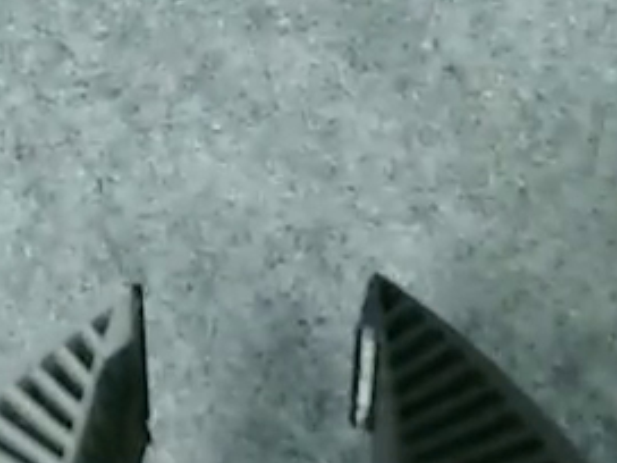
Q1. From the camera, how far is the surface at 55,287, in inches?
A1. around 6.4 in

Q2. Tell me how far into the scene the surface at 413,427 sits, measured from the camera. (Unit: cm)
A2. around 10.6 cm

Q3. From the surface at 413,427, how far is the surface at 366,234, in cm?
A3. around 6.5 cm

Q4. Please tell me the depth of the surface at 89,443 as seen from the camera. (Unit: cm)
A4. around 10.2 cm

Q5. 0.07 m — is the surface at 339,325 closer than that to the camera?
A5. no

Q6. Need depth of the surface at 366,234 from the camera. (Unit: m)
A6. around 0.168 m

